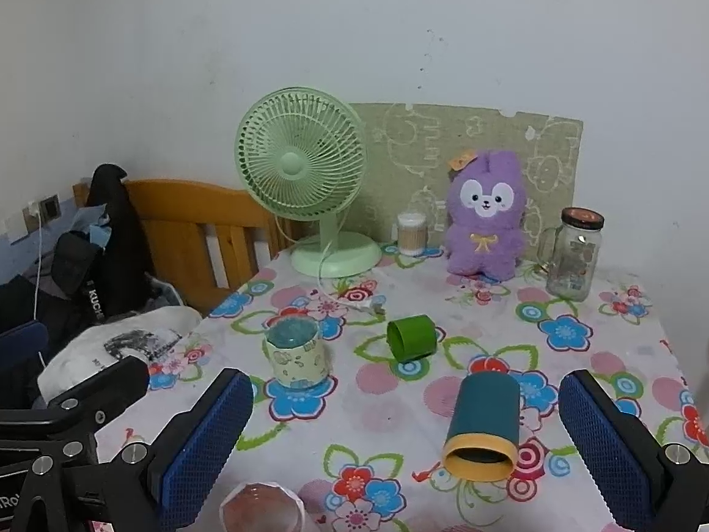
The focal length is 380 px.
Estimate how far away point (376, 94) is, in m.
0.66
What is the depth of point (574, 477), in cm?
29.3
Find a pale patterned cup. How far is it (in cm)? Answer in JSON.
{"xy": [291, 351], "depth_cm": 37.8}
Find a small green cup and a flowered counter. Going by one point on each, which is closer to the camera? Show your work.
Small green cup: at (411, 335), depth ≈ 43.8 cm
Flowered counter: at (621, 337), depth ≈ 48.7 cm
Compare the depths: 43.8 < 48.7
Closer to the camera: small green cup
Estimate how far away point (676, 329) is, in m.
0.69
